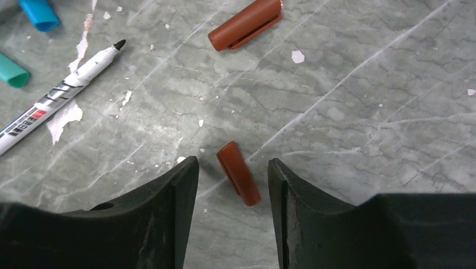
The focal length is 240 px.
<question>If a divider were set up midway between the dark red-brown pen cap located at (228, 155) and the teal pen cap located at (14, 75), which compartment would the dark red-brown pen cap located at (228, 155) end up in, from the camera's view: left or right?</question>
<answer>right</answer>
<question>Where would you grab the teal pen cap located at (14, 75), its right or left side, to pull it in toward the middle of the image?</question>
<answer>right</answer>
